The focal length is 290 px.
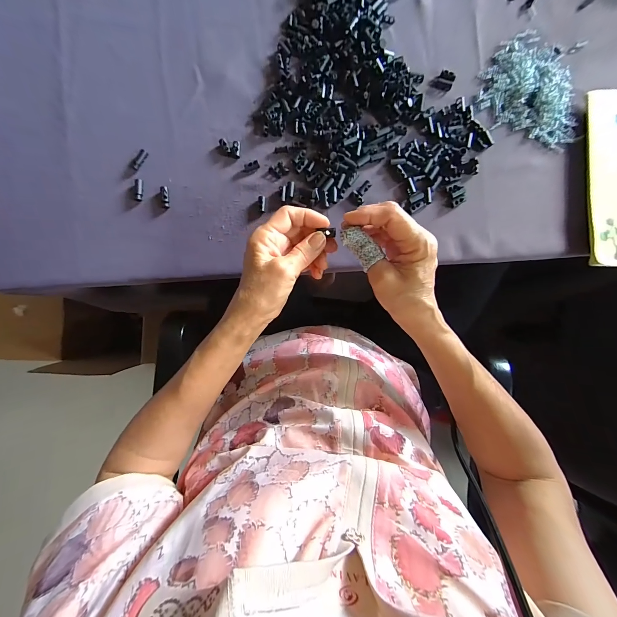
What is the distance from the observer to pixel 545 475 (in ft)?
0.924

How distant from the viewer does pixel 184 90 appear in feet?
1.152

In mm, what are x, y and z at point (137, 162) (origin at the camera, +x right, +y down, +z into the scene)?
(-204, -174, 342)

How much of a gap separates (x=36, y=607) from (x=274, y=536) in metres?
0.152

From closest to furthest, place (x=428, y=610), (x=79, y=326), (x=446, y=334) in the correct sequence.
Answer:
(x=428, y=610) → (x=446, y=334) → (x=79, y=326)

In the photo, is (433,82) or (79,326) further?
(79,326)

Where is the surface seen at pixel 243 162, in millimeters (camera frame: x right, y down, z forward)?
(-78, -175, 344)

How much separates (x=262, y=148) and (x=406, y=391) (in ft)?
1.144

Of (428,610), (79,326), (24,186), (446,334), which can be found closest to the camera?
(428,610)

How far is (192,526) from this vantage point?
19.7 centimetres

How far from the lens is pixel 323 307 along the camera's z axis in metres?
0.527

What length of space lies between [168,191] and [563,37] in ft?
1.732

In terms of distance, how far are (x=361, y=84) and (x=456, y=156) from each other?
0.140m

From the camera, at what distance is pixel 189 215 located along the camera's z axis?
0.339 metres

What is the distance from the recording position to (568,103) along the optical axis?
1.134 feet

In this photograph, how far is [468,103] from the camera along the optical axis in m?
0.347

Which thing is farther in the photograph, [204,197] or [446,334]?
[204,197]

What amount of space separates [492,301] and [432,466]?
23.29 inches

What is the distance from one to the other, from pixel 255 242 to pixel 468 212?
260 mm

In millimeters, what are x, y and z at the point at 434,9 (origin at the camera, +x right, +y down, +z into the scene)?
(158, -376, 360)

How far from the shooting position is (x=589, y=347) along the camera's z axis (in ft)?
1.708

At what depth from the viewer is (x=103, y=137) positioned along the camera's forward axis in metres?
0.346

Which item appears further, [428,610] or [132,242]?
[132,242]
